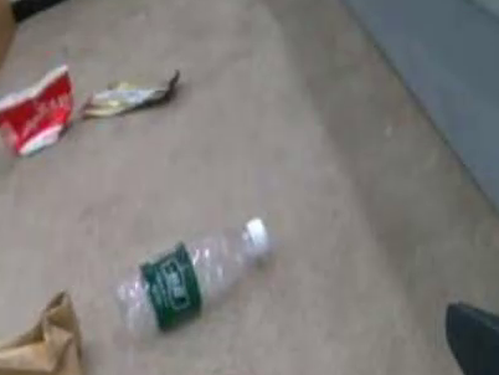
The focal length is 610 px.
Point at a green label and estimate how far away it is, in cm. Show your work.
Location: (171, 280)
Opposite edges: (149, 295), (196, 279)
Size in pixels = sqrt((196 - 149)**2 + (295 - 279)**2) = 50 px
Real size ~ 5.2 cm
Distance = focal length * real size / size in pixels = 610 * 5.2 / 50 = 63.4 cm
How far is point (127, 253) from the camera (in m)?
0.802
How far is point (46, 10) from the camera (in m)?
1.781
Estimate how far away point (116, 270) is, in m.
0.784
